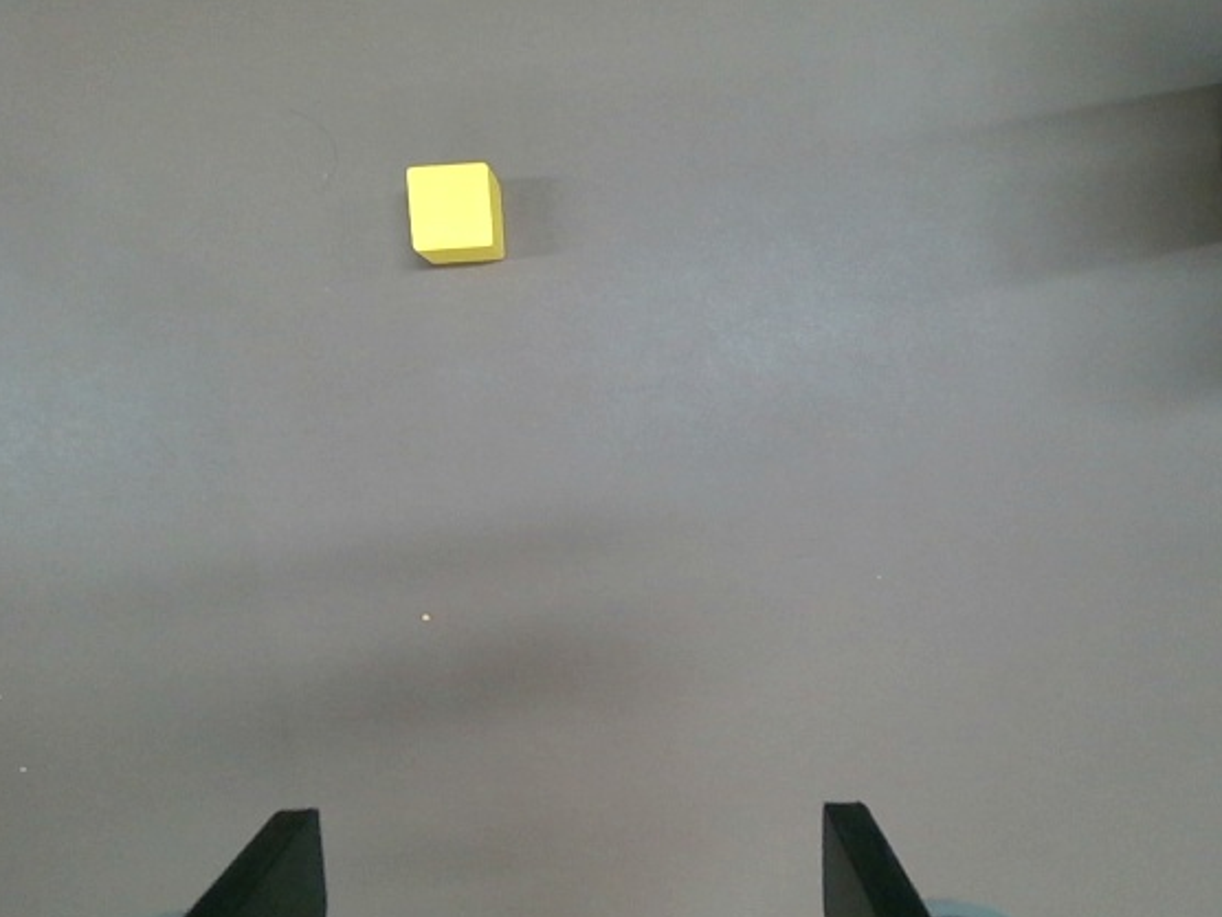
Is the bright yellow block's width under 11cm?
[A] No
[B] Yes
B
Need depth of the bright yellow block from the camera.
[A] 94.3cm
[B] 49.7cm
B
